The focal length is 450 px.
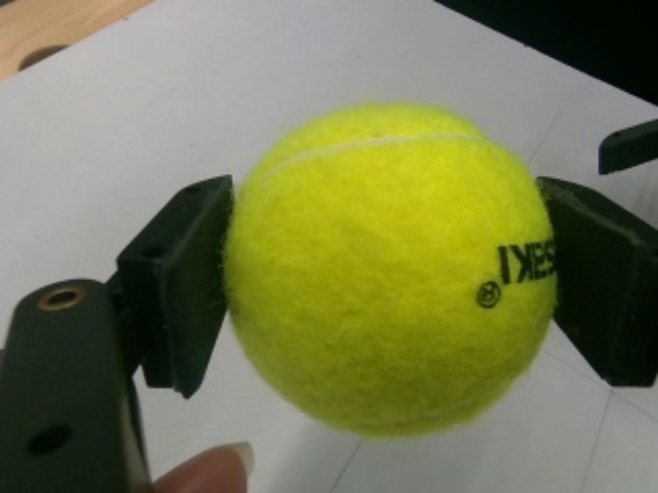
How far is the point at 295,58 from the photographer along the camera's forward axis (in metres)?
0.330

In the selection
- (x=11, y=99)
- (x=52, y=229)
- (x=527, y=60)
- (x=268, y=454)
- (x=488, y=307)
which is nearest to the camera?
(x=488, y=307)

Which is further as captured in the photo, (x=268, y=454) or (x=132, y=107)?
(x=132, y=107)

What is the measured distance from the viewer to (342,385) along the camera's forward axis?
8.0cm

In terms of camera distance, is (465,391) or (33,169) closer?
(465,391)

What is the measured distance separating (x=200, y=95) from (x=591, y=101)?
295 mm

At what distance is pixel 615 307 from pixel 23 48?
16.29 inches

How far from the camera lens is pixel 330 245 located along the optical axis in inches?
3.01

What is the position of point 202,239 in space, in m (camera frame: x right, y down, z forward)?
(-0.024, -0.001, 0.088)

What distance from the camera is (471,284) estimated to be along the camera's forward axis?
0.075m

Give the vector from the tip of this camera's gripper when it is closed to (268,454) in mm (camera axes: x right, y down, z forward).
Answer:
(-36, 93, 82)

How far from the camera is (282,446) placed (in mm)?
191

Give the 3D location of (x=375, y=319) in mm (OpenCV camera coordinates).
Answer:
(8, 12, 75)

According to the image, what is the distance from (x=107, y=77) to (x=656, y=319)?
1.082ft

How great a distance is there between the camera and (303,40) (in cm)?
34.3

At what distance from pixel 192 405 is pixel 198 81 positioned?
21.5 cm

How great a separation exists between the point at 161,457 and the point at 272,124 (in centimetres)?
20.0

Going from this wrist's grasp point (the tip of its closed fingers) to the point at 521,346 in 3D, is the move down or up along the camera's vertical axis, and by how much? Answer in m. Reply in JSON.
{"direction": "down", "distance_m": 0.023}

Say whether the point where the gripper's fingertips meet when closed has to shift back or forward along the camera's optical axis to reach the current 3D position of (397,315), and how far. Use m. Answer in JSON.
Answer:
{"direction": "back", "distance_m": 0.033}

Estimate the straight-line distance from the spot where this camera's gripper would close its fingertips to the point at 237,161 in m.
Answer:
0.184

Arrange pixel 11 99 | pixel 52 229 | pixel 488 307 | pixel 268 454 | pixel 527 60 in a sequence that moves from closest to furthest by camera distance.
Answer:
pixel 488 307
pixel 268 454
pixel 52 229
pixel 11 99
pixel 527 60

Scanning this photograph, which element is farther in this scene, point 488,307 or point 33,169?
point 33,169

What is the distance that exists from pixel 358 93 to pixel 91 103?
0.571ft

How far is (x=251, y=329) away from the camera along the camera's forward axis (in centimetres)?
8.7

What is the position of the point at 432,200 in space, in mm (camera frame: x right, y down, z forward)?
(18, -8, 75)

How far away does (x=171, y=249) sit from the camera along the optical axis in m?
0.079

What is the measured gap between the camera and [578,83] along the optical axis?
0.351m
